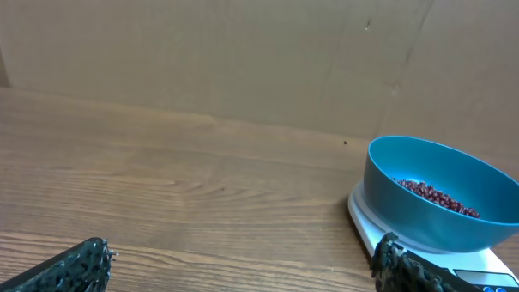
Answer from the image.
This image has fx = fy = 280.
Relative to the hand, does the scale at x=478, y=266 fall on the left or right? Right
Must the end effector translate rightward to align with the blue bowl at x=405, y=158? Yep
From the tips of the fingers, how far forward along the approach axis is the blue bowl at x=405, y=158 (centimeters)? 28cm
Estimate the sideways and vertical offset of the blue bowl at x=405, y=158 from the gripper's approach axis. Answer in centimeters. Right: 23cm and down: 10cm
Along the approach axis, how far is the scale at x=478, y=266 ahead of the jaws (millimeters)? 150mm
